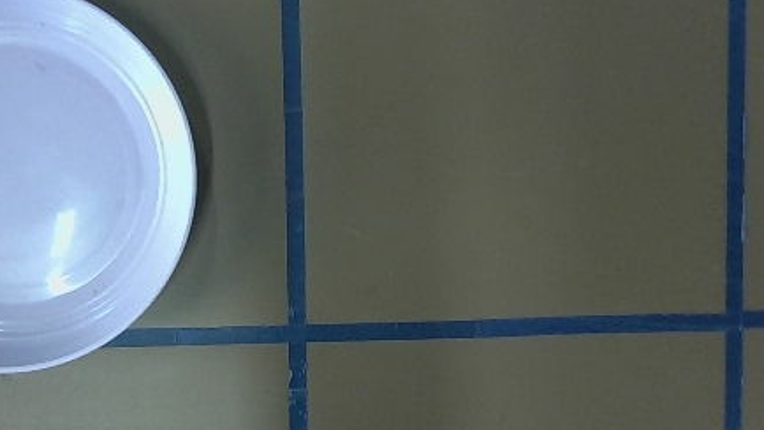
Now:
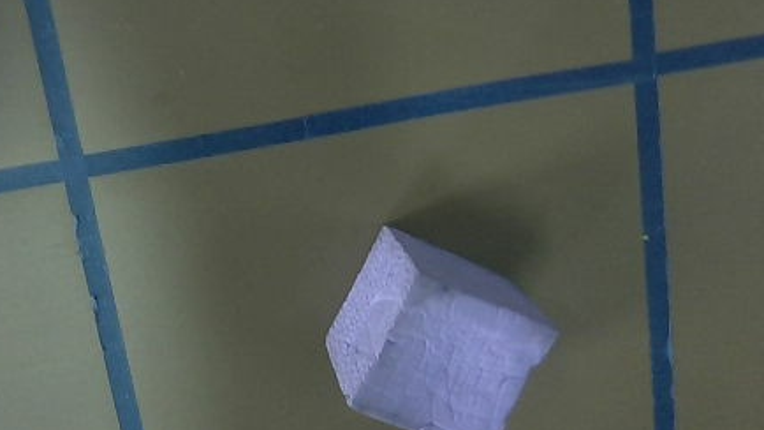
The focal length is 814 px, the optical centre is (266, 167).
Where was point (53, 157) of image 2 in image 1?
[284, 323]
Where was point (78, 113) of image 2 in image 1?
[309, 292]
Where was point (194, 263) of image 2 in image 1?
[375, 421]
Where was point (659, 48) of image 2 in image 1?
[746, 307]
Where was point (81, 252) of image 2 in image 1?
[290, 400]
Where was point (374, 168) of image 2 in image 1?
[523, 367]
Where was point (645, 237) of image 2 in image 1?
out of view
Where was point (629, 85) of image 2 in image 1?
[720, 332]
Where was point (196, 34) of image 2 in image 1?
[406, 247]
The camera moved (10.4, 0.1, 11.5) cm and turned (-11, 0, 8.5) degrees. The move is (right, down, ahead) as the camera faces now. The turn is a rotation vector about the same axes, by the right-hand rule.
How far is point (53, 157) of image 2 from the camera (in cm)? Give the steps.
Match in image 1: (284, 323)
Lens distortion: small
Corrected for the turn = (284, 323) rotated by (11, 0, -8.5) degrees = (295, 161)
Shift in x = 295 - 53 = 242 px
Pixels from centre = 295 - 266 = 29 px
Depth = (focal length × move right - pixels from centre × move ahead) / shift = (814 × 10.4 - 29 × 11.5) / 242 = (8465.6 - 333.5) / 242 = 8132.1 / 242 = 33.6 cm
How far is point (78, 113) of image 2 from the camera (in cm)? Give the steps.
Match in image 1: (309, 292)
Lens distortion: small
Corrected for the turn = (309, 292) rotated by (11, 0, -8.5) degrees = (315, 128)
Shift in x = 315 - 78 = 237 px
Pixels from centre = 315 - 266 = 49 px
Depth = (focal length × move right - pixels from centre × move ahead) / shift = (814 × 10.4 - 49 × 11.5) / 237 = (8465.6 - 563.5) / 237 = 7902.1 / 237 = 33.3 cm
